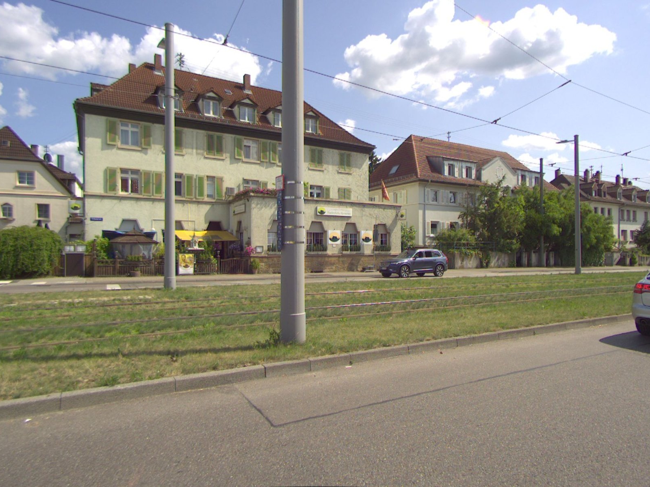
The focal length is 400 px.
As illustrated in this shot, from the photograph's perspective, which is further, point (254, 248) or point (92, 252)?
point (254, 248)

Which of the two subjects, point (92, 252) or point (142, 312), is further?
point (92, 252)

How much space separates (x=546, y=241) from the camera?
42.6 meters

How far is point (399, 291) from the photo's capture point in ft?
41.8

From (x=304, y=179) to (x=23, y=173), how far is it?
29.6m

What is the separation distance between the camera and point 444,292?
13132mm

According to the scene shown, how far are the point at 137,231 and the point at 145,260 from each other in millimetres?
1751

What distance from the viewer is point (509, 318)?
768 centimetres

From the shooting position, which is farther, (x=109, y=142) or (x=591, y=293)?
(x=109, y=142)

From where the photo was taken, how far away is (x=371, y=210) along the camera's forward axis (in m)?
30.8

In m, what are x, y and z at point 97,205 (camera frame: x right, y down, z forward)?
(-14.49, -2.33, 25.28)

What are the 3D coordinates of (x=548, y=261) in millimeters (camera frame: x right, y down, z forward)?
(23848, 1802, 42992)

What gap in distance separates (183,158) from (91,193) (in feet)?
20.5

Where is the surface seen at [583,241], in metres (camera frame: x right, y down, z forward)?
(27.52, -0.23, 43.07)

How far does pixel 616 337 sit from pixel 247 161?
27019 mm

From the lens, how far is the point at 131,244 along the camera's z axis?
2572cm

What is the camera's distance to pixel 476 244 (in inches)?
1462

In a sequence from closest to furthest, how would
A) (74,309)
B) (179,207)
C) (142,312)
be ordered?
(142,312), (74,309), (179,207)

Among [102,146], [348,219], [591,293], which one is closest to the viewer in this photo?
[591,293]

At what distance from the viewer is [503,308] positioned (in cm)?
901

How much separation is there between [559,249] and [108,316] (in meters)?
46.3

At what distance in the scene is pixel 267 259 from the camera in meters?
26.4

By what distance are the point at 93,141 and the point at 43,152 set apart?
23.9 metres
